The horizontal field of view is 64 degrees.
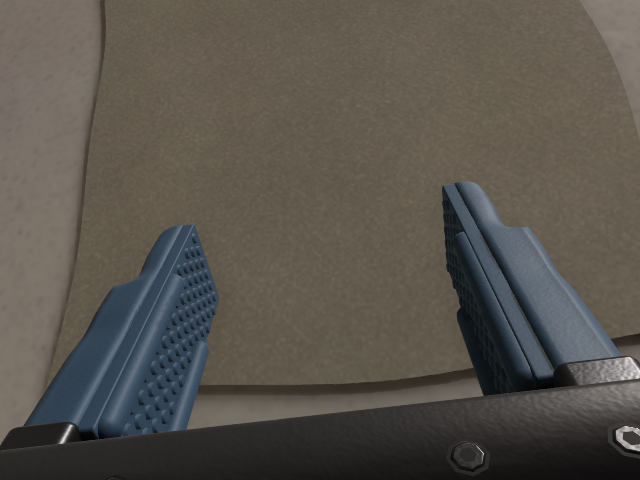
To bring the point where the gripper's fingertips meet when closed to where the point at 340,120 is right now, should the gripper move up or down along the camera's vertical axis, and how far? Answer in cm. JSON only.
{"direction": "up", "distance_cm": 5.6}

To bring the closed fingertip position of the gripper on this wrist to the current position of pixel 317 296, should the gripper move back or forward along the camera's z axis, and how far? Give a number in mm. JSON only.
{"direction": "forward", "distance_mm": 43}

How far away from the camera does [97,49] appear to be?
278 millimetres

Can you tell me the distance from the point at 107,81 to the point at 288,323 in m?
0.167

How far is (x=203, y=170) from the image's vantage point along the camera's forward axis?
9.09 inches

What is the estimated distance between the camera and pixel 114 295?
0.121 meters

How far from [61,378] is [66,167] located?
6.94 inches

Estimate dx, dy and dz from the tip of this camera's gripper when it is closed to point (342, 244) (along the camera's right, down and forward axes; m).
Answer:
(0.008, 0.000, 0.051)

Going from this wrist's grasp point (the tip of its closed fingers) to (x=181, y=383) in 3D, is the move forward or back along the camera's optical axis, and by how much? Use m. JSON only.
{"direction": "back", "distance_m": 0.031}

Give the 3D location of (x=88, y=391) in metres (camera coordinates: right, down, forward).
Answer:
(-0.042, 0.028, 0.093)

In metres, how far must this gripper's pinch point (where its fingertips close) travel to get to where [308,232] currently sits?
0.056

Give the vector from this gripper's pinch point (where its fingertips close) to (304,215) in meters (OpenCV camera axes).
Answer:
(-0.008, -0.012, 0.060)

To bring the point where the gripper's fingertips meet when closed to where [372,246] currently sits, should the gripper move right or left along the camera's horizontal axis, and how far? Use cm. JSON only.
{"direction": "right", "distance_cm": 2.0}

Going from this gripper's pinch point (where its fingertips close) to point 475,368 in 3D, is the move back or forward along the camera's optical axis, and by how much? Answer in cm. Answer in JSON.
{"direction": "back", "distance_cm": 3.9}

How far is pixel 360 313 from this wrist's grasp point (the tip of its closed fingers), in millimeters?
48

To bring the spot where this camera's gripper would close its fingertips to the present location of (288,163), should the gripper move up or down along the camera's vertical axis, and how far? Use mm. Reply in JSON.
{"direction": "up", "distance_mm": 36}

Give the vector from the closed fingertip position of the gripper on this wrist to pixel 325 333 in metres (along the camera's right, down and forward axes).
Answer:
(0.001, 0.033, 0.036)

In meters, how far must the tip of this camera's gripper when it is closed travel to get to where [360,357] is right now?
0.053

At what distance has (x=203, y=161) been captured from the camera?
0.765ft

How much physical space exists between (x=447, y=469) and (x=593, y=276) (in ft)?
0.501
